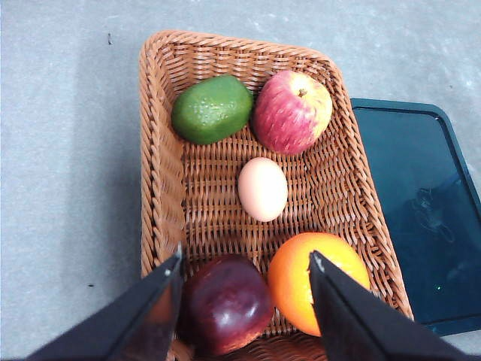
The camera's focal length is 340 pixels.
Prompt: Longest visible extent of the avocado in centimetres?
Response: 7.7 cm

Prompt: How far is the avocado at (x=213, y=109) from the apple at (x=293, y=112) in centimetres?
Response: 6.9 cm

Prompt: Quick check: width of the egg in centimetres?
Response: 4.3 cm

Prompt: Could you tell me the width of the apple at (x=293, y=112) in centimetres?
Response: 6.7 cm

